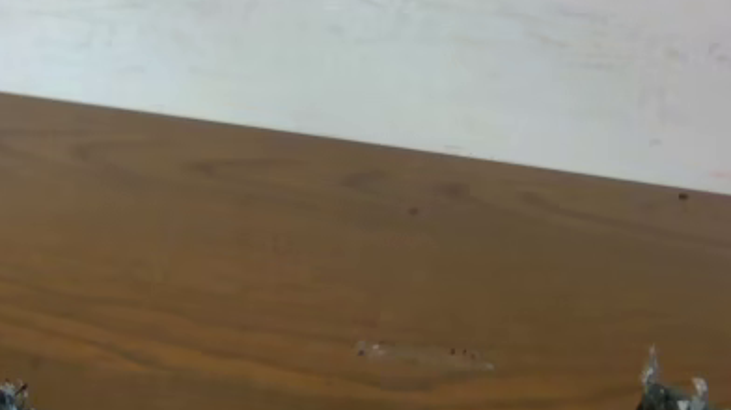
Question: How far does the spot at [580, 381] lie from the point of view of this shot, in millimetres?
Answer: About 359 millimetres.

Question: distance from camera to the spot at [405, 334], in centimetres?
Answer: About 37.0 centimetres.

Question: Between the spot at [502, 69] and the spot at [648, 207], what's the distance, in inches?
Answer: About 7.3 inches.

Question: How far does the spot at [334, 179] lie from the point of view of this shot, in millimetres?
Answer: About 534 millimetres.

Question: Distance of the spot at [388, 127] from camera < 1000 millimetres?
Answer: Yes.

